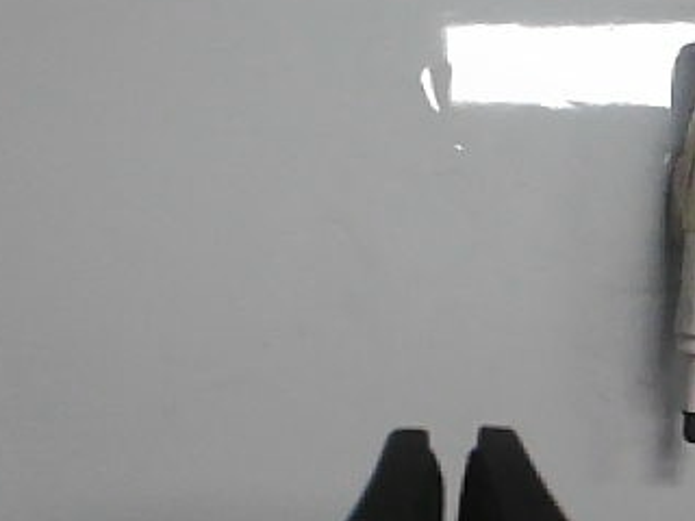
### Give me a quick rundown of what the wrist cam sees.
A smooth, glossy grey-white surface fills most of the view, with a bright rectangular patch of glare at the upper right. Two dark gripper fingers poke in from the bottom. A long, thin object with dark, beige and pale sections is partly cut off at the right edge.

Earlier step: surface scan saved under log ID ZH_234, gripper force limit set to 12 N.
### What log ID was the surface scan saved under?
ZH_234

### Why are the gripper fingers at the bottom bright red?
They're not red, they're black.

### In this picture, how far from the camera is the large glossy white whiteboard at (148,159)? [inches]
About 12.2in.

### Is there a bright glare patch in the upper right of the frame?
Yes, there is.

